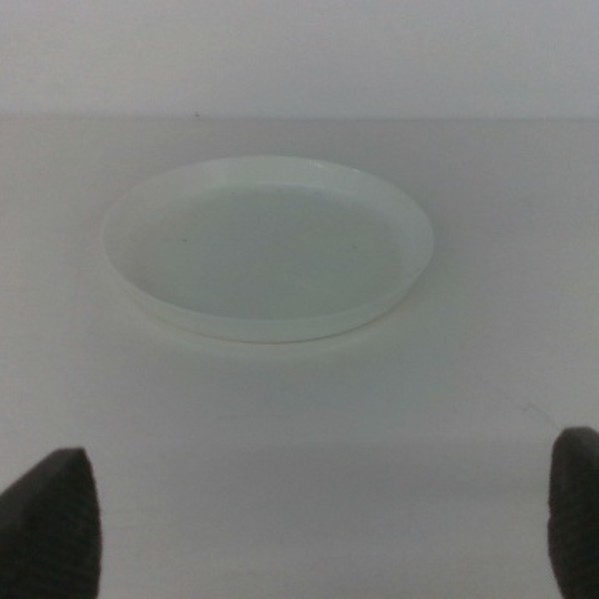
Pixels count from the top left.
Q1. Fingertips to the white bowl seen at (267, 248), what's the distance (cm)? Roughly is fine. Digits only.
A1. 32

